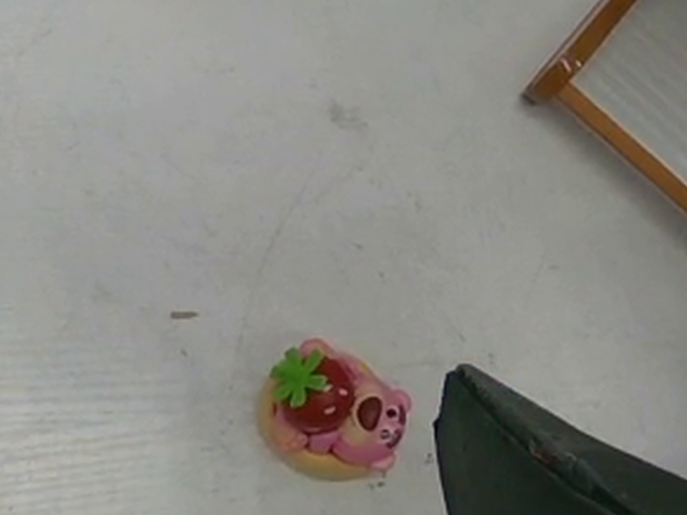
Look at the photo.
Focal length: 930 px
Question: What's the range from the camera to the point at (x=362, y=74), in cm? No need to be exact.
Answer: 47

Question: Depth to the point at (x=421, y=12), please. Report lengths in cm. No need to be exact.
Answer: 49

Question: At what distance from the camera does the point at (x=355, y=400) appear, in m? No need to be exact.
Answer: 0.37

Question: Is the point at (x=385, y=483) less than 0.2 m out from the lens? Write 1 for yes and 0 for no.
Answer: 0

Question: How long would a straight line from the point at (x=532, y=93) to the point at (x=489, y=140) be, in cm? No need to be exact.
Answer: 3

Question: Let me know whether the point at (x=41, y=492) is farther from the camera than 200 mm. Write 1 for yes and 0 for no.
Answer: 1

